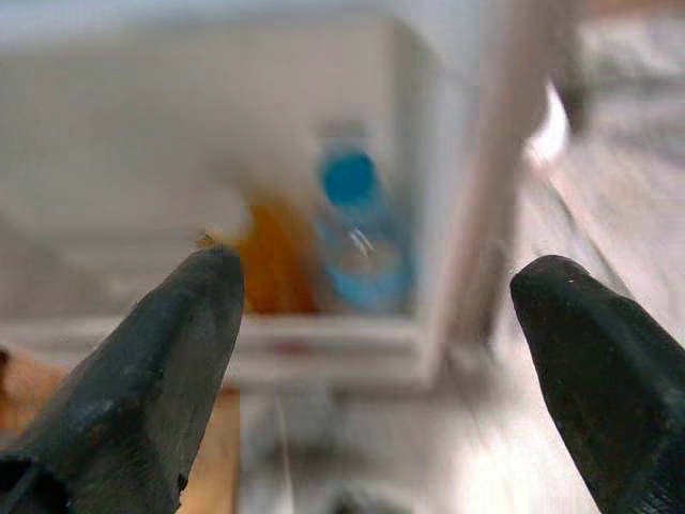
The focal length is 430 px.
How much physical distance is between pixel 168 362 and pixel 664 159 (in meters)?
0.973

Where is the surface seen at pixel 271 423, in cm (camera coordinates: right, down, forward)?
(-10.2, 24.5, 61.6)

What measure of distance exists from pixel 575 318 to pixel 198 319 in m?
0.067

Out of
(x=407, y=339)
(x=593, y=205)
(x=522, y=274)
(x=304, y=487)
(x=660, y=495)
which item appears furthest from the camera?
(x=593, y=205)

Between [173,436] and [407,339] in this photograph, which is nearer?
[173,436]

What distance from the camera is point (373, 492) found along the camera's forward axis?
55.4 cm

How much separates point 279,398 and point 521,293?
23.03 inches

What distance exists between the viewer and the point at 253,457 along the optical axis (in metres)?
0.596

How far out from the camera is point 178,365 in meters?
0.066

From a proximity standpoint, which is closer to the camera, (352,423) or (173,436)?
(173,436)

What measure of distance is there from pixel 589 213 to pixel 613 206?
0.154ft

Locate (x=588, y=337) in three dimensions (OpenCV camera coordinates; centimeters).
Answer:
(4.2, 1.5, 7.3)

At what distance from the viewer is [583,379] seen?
74 mm

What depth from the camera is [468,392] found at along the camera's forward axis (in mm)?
601

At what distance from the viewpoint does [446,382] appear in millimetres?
611

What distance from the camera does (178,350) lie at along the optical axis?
0.066 meters

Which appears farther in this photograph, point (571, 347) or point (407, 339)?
point (407, 339)

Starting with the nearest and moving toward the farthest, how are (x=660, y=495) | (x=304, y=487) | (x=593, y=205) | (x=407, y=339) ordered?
(x=660, y=495)
(x=407, y=339)
(x=304, y=487)
(x=593, y=205)

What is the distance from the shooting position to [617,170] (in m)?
0.790

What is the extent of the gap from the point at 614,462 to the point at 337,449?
0.572 meters

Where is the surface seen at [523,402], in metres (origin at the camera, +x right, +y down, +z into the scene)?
(0.246, 0.205, 0.586)

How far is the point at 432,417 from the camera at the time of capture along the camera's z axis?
1.938ft

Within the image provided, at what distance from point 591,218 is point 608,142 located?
0.189 m
